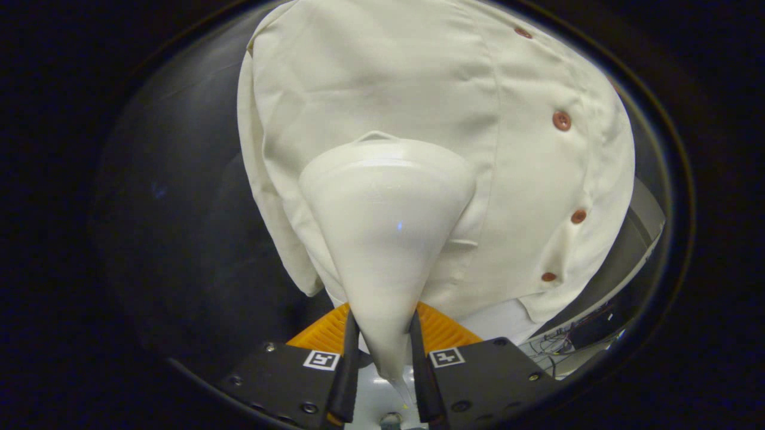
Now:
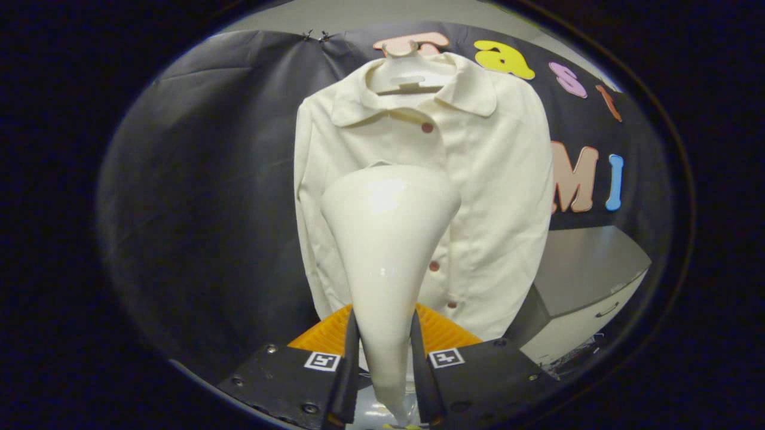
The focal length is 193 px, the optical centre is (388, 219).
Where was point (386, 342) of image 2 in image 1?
moved
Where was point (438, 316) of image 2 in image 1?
moved
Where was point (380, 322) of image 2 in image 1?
moved
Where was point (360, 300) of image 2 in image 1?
moved
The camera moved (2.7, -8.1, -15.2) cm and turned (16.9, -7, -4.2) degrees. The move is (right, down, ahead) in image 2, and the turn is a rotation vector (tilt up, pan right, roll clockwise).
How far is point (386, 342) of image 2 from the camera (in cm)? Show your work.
Match in image 1: it moved, so can't triangulate
Estimated depth ≈ 9.9 cm
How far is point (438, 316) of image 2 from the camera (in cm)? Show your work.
Match in image 1: it moved, so can't triangulate
Estimated depth ≈ 10.7 cm
